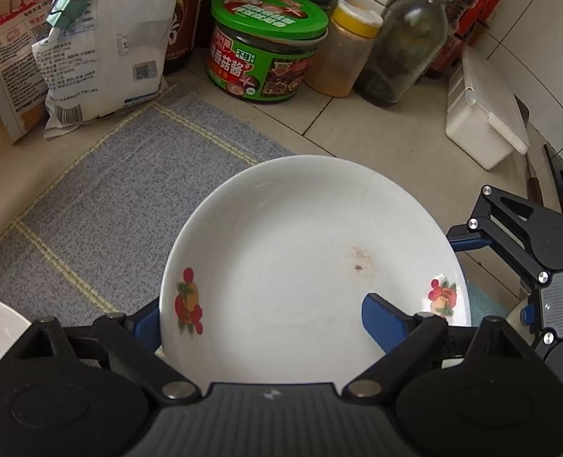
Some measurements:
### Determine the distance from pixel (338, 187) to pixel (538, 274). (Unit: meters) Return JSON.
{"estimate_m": 0.140}

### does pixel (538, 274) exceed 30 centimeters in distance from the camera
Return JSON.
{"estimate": false}

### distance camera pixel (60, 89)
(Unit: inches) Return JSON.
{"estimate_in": 6.3}

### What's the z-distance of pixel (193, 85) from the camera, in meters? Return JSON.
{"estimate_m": 0.256}

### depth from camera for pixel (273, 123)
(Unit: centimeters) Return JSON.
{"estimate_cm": 26.2}

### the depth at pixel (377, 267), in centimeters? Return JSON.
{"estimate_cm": 18.4}

